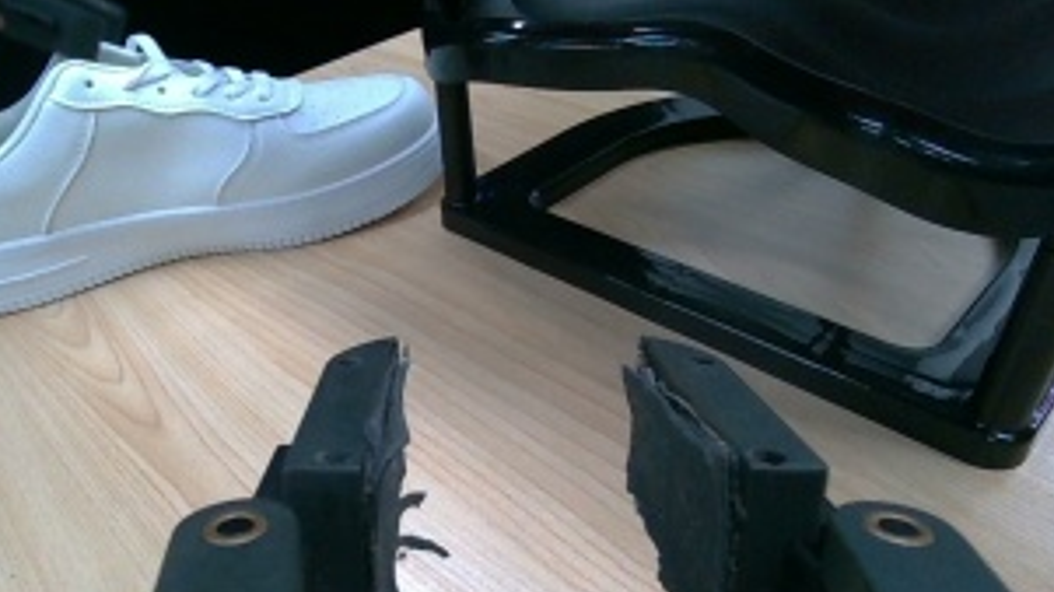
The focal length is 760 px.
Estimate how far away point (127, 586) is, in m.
0.247
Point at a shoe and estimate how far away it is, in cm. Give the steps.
Location: (159, 159)
Endpoints: (132, 40), (183, 259)
Apparent size = √((183 - 132)² + (259 - 40)²) = 225 px
Actual size ≈ 10.9 cm
Distance from the camera = focal length × actual size / apparent size = 760 × 10.9 / 225 = 36.8 cm
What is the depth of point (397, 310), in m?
0.347
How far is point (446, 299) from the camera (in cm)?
35.0
